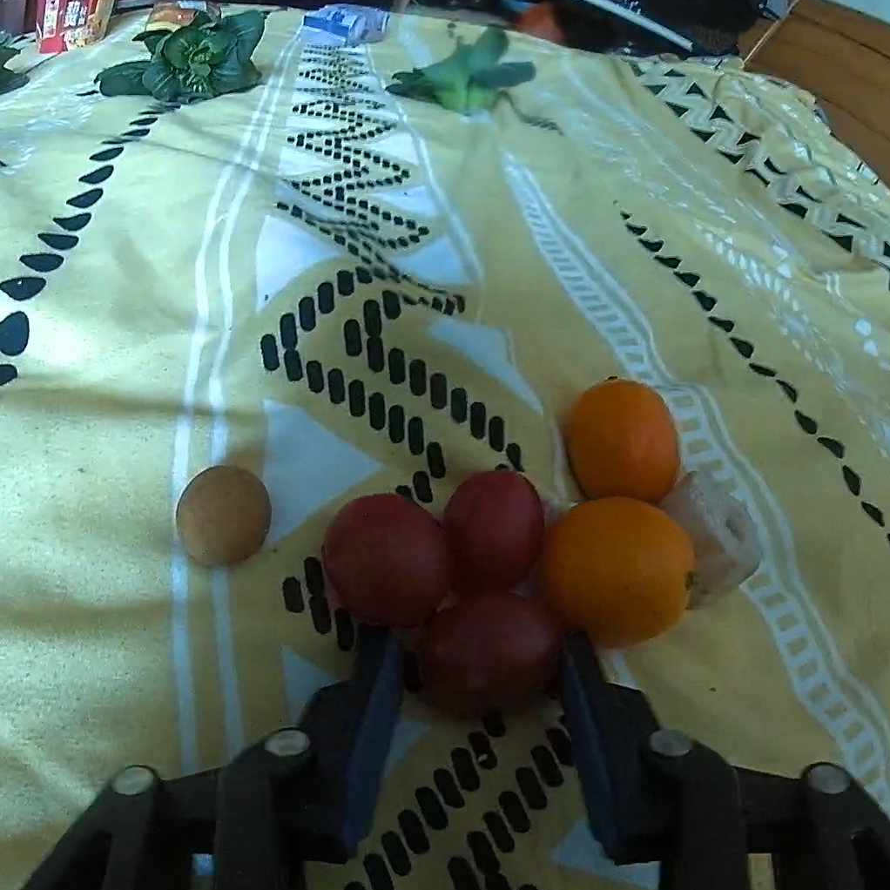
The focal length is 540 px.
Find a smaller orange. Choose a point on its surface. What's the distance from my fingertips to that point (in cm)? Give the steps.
Where the fingertips would meet: at (485, 646), depth: about 13.1 cm
Smaller orange: at (620, 433), depth: about 14.4 cm
Ahead = object depth - fingertip depth = 14.4 - 13.1 = 1.3 cm
Right of the fingertips: about 3.7 cm
Down from the fingertips: about -5.5 cm
Straight-line distance = sqrt(ahead^2 + right^2 + down^2) = sqrt(1.3^2 + 3.7^2 + (-5.5)^2) = 6.8 cm
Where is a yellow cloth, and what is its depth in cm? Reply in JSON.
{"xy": [64, 299], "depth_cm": 11.9}
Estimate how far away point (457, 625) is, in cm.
10.8
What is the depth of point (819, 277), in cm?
35.9
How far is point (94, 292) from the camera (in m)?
0.126
